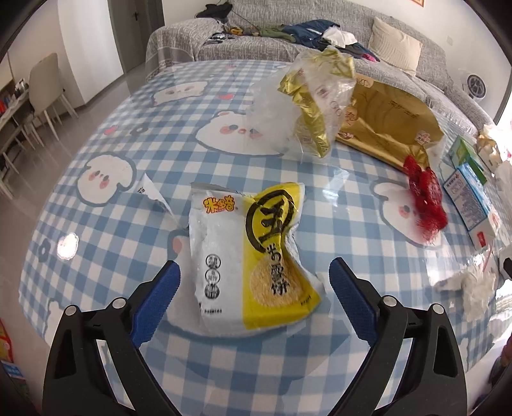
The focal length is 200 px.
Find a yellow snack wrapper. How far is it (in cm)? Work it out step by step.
Pixel: (253, 283)
Endpoints: (192, 262), (297, 251)
Apparent size = sqrt((297 - 192)^2 + (262 - 251)^2) = 106 px
Real size ≈ 6.6 cm
Depth = focal length * real size / apparent size = 200 * 6.6 / 106 = 12.5 cm
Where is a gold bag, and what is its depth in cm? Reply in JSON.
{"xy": [390, 124], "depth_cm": 18.6}
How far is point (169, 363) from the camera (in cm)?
9.0
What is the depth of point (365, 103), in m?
0.18
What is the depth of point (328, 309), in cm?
11.2
